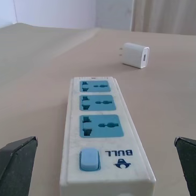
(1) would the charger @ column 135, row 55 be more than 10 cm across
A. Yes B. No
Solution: B
